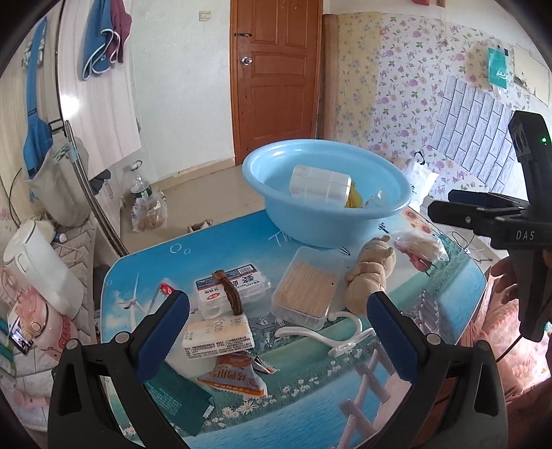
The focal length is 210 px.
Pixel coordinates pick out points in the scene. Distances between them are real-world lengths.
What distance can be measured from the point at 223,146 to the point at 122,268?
1.506 meters

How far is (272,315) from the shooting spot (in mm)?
222

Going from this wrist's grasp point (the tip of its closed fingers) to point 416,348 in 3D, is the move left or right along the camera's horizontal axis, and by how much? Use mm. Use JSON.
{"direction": "right", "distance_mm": 51}

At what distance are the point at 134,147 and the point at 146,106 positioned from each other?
571 millimetres

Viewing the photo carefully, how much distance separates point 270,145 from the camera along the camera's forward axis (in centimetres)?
35.6

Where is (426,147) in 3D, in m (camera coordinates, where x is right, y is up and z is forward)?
(1.092, 0.617, 1.186)

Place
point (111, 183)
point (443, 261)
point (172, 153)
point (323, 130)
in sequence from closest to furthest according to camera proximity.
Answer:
point (443, 261), point (111, 183), point (172, 153), point (323, 130)

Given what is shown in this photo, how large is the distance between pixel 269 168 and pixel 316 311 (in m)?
0.251

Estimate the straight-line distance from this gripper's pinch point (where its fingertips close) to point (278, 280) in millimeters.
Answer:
131

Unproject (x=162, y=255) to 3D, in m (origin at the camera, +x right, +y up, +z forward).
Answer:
(-0.176, -0.036, 0.288)

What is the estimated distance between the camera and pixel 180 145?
1352 mm

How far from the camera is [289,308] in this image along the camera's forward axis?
0.707 ft

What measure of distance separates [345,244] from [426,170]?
4.107ft

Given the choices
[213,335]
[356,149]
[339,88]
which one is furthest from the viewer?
[339,88]

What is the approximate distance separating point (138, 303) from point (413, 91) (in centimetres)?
181.6

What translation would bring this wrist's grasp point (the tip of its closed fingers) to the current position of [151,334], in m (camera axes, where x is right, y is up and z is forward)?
(-0.049, -0.006, -0.065)

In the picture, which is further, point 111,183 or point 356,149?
point 111,183

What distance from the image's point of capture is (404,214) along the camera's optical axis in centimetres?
37.0

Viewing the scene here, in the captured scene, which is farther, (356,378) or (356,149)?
(356,149)

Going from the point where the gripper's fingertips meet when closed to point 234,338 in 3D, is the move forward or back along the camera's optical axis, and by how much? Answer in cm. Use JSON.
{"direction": "forward", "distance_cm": 3.1}

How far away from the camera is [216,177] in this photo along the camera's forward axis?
1574 mm

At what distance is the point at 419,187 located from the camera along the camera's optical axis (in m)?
1.186

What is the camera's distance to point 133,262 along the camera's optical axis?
0.275 meters

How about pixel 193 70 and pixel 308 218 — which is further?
pixel 193 70

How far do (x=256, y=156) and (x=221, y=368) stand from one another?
29.1cm

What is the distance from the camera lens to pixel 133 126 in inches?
27.04

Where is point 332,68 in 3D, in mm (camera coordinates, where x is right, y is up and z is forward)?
(492, 1469, 1453)
